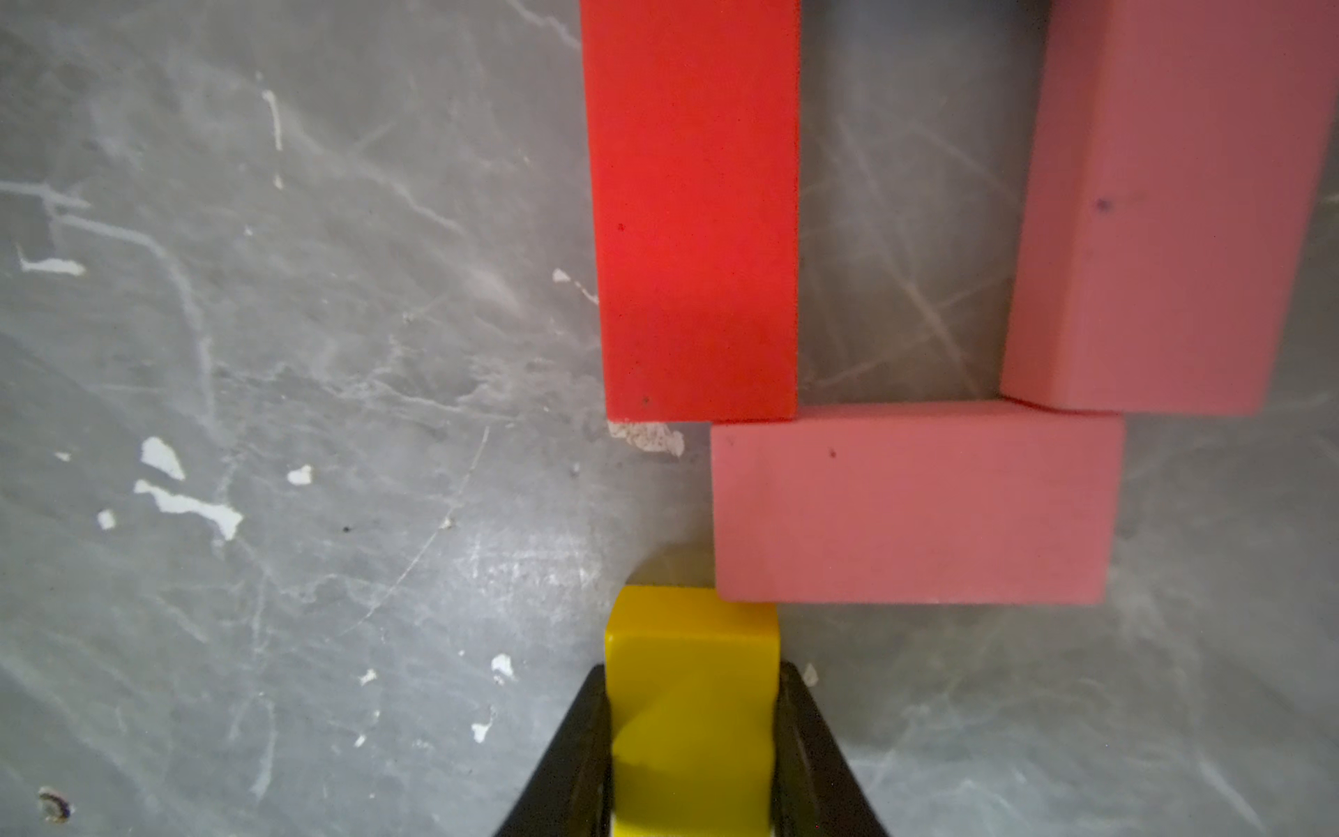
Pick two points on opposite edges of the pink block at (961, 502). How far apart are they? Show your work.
True size ≈ 5.9 cm
Endpoints: (714, 502), (1117, 502)
Size in pixels = 1117 − 714 = 403 px
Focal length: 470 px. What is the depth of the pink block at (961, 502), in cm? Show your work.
Distance from the camera = focal length × true size ÷ size in pixels = 470 × 5.9 ÷ 403 = 6.9 cm
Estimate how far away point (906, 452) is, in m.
0.07
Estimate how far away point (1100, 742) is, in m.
0.09
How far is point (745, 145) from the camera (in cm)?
6.3
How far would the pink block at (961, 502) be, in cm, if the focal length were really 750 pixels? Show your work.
Distance from the camera = focal length × true size ÷ size in pixels = 750 × 5.9 ÷ 403 = 11.0 cm
